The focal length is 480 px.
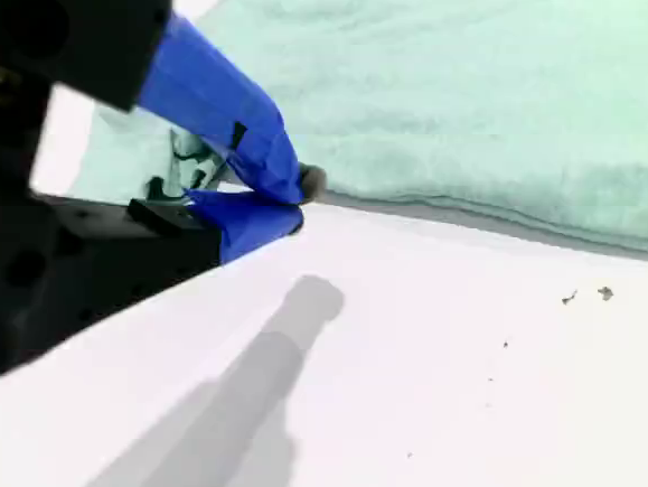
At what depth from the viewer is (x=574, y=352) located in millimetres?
108

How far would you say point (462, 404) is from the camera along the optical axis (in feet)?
0.364

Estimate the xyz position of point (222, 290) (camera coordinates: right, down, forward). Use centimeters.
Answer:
(-3.7, 1.9, 17.9)

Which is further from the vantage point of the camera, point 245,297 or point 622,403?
point 245,297

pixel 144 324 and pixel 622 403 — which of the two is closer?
pixel 622 403

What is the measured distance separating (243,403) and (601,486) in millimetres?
89

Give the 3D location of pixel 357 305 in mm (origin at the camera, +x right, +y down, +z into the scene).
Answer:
(10, 21, 146)

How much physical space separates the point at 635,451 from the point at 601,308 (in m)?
0.034

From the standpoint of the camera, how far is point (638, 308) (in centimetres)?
10.8

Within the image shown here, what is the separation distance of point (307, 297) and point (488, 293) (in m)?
0.058

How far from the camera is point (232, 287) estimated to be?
17.8 centimetres

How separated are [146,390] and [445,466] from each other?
100mm

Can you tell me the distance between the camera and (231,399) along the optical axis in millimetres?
143

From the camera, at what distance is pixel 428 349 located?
124 mm

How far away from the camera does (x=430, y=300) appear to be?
0.442 feet

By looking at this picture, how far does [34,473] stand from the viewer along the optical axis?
157 mm

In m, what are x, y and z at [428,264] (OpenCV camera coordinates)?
(0.032, 0.007, 0.144)

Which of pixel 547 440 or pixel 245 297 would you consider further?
pixel 245 297

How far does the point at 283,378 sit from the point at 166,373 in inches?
1.80

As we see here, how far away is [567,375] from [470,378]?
0.83 inches

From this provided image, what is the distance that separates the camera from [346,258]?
0.162m
